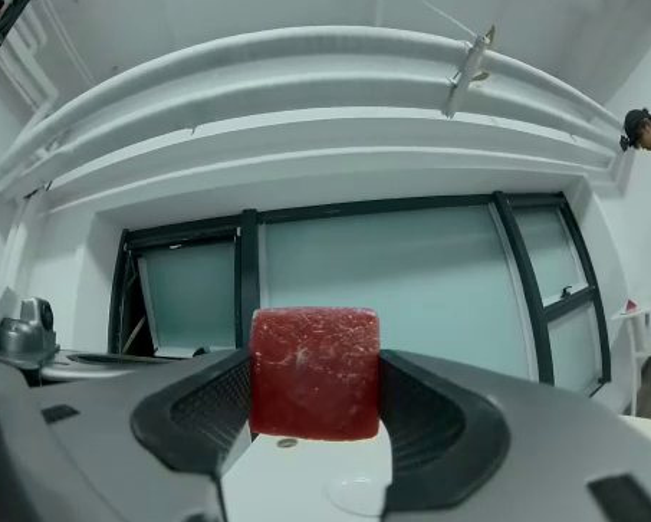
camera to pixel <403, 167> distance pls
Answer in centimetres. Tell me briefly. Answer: Measured from the camera, pixel <403, 167> is 99.4 cm away.
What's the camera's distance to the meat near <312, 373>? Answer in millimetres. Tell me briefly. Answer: The camera is separated from the meat near <312, 373> by 91 mm.
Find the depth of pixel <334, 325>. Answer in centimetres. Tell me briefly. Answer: Looking through the camera, pixel <334, 325> is about 9.7 cm away.
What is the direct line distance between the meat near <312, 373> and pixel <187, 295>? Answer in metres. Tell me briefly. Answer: The segment joining the meat near <312, 373> and pixel <187, 295> has a length of 1.453 m.
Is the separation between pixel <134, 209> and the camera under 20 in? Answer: No
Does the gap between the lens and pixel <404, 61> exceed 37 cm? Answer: Yes
